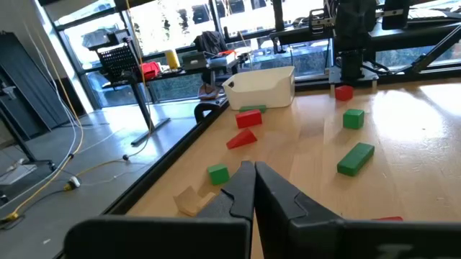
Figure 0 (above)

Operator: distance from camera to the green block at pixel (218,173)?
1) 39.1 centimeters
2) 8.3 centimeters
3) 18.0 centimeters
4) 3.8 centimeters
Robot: 1) 39.1 centimeters
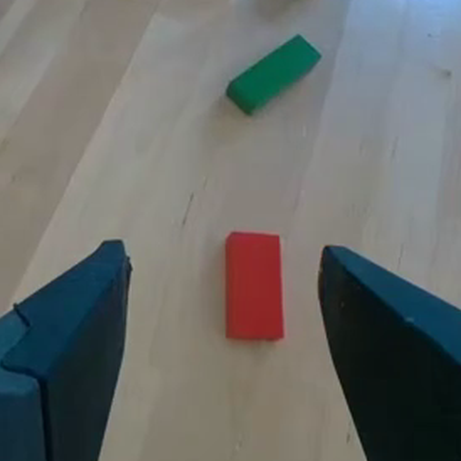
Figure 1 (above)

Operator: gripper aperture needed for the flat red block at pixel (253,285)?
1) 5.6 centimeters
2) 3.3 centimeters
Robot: 2) 3.3 centimeters
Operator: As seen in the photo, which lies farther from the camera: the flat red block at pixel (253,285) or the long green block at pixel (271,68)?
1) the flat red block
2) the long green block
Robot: 2) the long green block
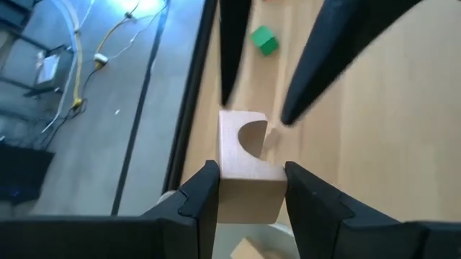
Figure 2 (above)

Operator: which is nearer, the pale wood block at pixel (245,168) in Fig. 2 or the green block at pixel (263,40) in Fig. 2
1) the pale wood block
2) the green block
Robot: 1) the pale wood block
